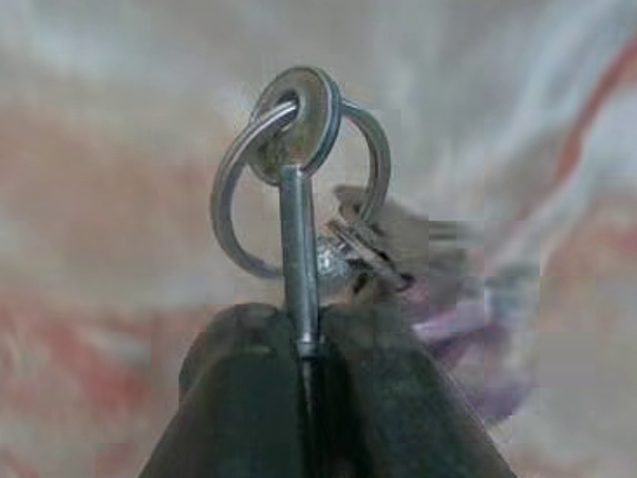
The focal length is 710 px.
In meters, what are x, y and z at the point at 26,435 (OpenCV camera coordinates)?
(-0.125, 0.084, 0.282)

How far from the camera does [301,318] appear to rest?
93 mm

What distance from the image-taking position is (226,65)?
199 mm

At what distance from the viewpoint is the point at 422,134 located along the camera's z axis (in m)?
0.232

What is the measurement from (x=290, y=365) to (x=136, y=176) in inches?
6.08

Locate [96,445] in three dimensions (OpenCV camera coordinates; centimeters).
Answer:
(-10.0, 9.3, 29.9)

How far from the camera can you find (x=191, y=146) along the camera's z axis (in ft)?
0.701

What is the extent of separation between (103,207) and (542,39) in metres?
0.145

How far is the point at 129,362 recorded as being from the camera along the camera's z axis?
10.58 inches

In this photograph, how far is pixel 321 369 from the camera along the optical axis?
8.7 cm

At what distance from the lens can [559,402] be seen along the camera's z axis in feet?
1.188

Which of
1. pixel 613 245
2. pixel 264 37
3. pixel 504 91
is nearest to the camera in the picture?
pixel 264 37

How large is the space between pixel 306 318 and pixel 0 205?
0.154 m

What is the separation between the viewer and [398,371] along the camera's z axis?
7.4 centimetres

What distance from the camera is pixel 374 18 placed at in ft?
0.661

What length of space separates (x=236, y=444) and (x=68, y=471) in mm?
282

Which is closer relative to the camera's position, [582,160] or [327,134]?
[327,134]

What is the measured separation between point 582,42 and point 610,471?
1.011ft

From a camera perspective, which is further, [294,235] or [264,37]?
[264,37]

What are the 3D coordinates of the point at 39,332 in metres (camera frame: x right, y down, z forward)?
(-0.104, 0.035, 0.247)

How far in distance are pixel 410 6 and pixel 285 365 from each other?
152 millimetres

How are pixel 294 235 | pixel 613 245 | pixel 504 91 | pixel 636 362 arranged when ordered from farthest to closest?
pixel 636 362, pixel 613 245, pixel 504 91, pixel 294 235

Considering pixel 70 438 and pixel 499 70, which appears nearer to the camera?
pixel 499 70
